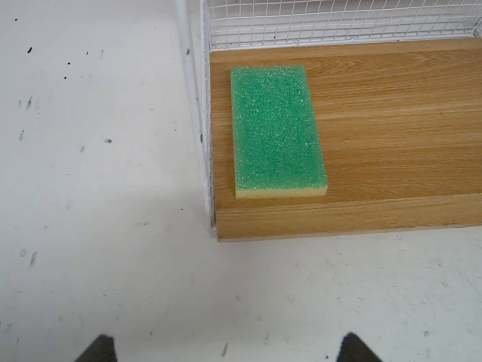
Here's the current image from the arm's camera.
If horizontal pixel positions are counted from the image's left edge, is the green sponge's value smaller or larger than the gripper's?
Larger.
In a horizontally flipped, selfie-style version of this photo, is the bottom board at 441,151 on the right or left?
Left.
